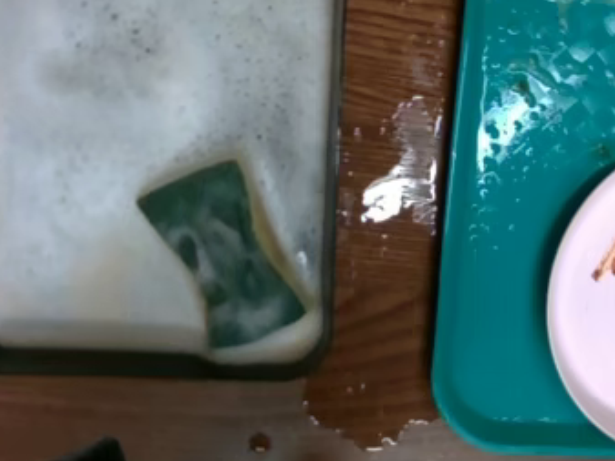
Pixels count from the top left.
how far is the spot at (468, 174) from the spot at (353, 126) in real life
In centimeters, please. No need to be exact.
I'd say 7 centimeters.
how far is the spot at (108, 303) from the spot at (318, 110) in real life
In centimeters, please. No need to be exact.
I'd say 15 centimeters.
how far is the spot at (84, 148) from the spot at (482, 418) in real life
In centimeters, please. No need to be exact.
I'd say 26 centimeters.
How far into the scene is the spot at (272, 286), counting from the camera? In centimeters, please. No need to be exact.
I'd estimate 31 centimeters.
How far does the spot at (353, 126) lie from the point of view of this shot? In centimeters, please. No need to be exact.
About 33 centimeters from the camera.
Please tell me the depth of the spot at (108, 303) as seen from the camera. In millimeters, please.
About 323 millimeters from the camera.
